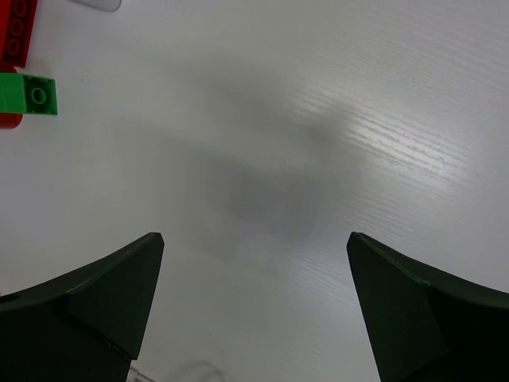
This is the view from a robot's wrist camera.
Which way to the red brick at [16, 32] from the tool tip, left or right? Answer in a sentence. To grasp the red brick at [16, 32], the jaws have to slide left.
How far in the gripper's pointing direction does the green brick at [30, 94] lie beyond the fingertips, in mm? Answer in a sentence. To be level with the green brick at [30, 94], the gripper must still advance 148 mm.
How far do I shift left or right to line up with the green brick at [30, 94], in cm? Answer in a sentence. The horizontal offset in the image from the tool tip to the green brick at [30, 94] is 18.3 cm to the left.
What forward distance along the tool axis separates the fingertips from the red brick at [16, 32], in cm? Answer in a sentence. Along where the gripper points, the separation between its tips and the red brick at [16, 32] is 19.2 cm.
